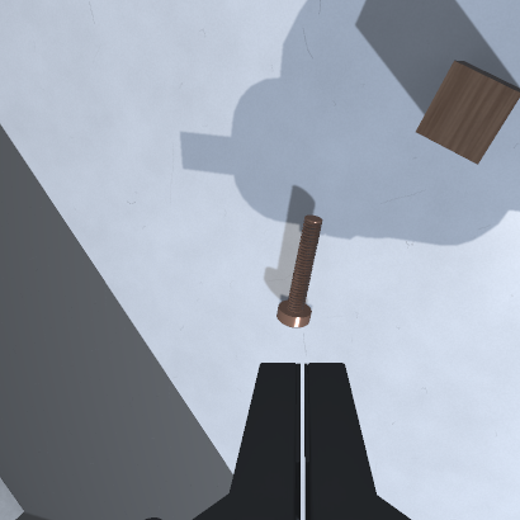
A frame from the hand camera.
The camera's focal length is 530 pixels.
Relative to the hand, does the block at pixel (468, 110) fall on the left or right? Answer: Right.
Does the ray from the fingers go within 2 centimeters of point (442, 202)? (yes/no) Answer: No.
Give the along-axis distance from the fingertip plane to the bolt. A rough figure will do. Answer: 10 centimeters.
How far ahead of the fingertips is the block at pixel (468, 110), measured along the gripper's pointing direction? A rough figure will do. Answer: 6 centimeters.
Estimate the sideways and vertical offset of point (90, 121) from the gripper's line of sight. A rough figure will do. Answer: Left 10 centimeters; up 5 centimeters.
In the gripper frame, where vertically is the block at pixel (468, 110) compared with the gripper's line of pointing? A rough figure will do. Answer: Up 6 centimeters.
